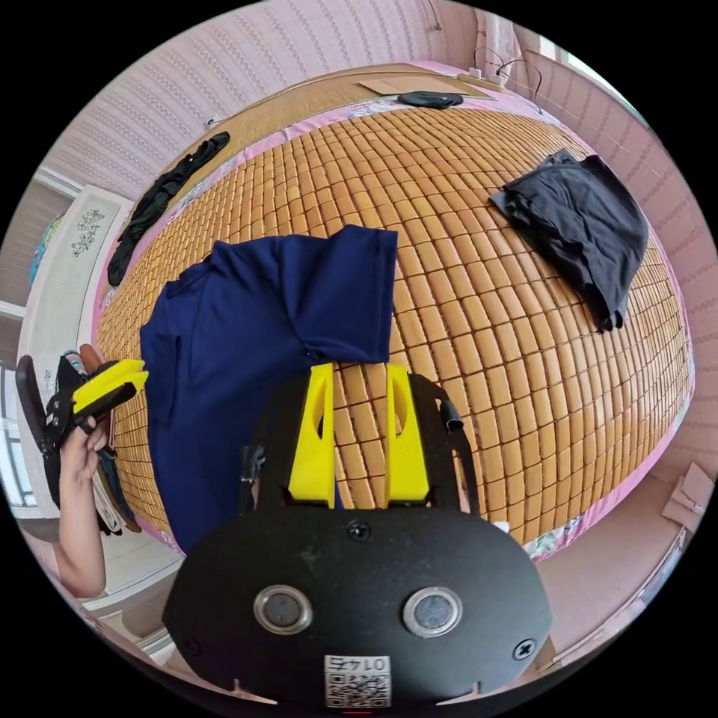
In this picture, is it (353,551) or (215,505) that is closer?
(353,551)

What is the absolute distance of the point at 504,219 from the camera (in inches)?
7.36

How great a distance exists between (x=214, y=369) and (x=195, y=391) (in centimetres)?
5.4

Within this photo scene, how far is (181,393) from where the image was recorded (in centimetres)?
26.1

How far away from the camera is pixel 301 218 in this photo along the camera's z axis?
0.243 m

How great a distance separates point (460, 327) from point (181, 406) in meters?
0.404

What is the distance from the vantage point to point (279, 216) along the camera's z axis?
0.253 m

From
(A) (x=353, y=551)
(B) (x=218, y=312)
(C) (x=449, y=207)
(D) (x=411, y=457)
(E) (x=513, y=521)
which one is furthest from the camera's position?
(B) (x=218, y=312)

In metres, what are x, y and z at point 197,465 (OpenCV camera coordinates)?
(-0.252, 0.155, 0.246)

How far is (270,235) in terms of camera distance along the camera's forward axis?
253 millimetres

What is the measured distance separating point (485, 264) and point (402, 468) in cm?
23.0

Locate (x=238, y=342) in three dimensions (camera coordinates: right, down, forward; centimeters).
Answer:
(-15.9, -3.1, 24.6)

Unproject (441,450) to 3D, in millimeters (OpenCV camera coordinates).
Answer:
(30, 31, 70)

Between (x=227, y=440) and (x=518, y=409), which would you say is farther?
(x=227, y=440)

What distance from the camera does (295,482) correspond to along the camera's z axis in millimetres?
61

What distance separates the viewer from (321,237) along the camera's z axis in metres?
0.233

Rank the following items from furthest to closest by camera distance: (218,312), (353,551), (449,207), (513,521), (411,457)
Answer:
(218,312)
(449,207)
(513,521)
(411,457)
(353,551)

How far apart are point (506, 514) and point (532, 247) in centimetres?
31.2

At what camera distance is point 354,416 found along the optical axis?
0.668ft

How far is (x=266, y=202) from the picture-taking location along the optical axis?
0.263 meters

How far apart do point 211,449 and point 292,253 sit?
0.288m

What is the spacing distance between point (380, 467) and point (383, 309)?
15.8cm
